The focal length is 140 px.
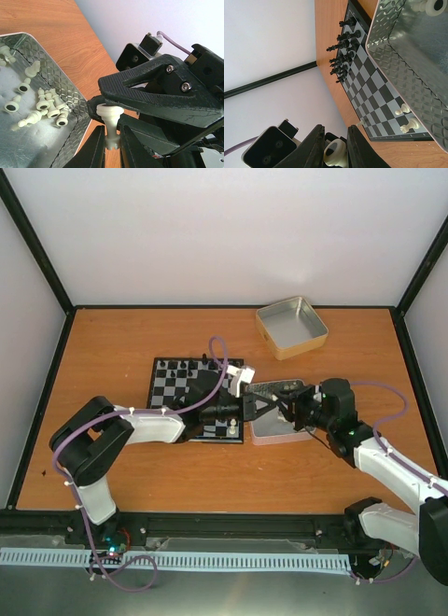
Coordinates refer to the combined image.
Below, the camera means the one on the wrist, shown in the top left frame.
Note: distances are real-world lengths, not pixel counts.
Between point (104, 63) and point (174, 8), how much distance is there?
1.042ft

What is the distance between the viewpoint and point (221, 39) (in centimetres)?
47.3

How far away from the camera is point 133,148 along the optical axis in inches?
2.46

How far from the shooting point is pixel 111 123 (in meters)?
0.085

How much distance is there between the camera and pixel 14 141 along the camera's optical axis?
0.558 ft

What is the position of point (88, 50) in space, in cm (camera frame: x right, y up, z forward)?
(-7.0, 10.8, 43.1)

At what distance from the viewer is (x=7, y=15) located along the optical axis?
9.64 inches

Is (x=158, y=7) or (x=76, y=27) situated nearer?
(x=76, y=27)

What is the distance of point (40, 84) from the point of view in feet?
0.762

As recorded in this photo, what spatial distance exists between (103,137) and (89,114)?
2.1 cm

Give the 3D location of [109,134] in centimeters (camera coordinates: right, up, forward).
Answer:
(-0.1, -3.1, 8.6)

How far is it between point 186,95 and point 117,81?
0.051m

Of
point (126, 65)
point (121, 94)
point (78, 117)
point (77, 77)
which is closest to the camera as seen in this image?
point (121, 94)

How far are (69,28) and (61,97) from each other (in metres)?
0.236

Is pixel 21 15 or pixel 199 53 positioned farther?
pixel 21 15

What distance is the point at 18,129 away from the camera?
17.8 centimetres

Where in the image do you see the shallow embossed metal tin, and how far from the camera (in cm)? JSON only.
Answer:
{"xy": [66, 87], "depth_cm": 23.5}

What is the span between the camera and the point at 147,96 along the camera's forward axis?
85mm
